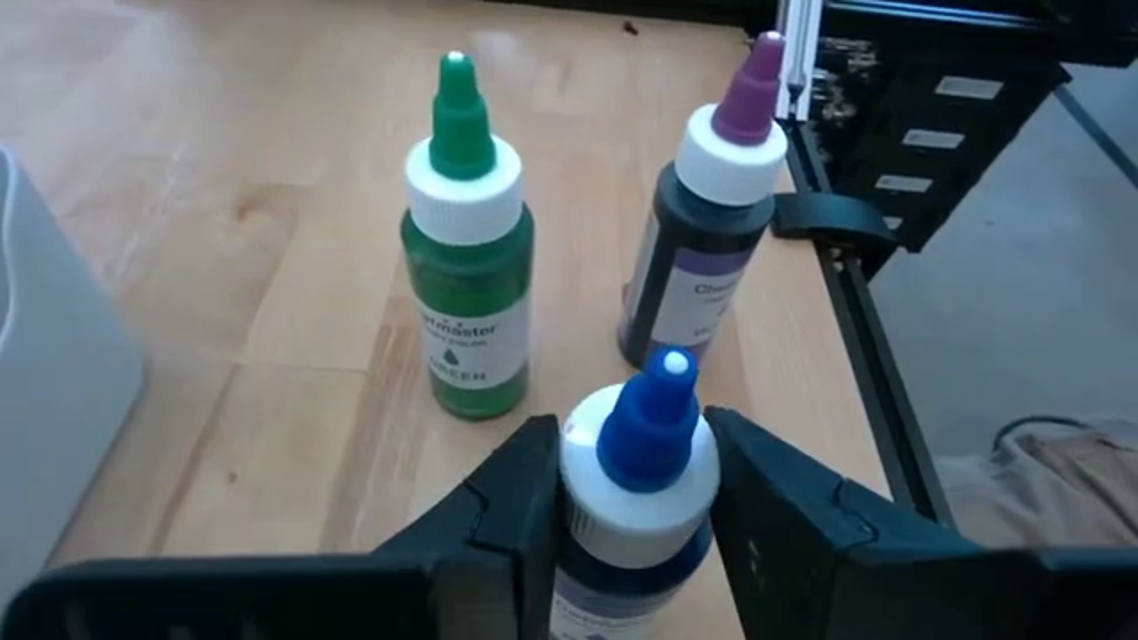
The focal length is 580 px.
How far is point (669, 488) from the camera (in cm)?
8.7
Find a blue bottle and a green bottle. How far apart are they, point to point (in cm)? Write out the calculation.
Blue bottle: pixel (635, 489), depth: about 8.6 cm
Green bottle: pixel (466, 267), depth: about 14.5 cm
Gap in the image plane: about 5.3 cm
Depth gap = 14.5 - 8.6 = 5.9 cm
Straight-line distance = sqrt(gap in the image plane^2 + depth gap^2) = sqrt(5.3^2 + 5.9^2) = 7.9 cm
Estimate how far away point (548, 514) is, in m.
0.08
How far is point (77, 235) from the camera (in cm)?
24.4
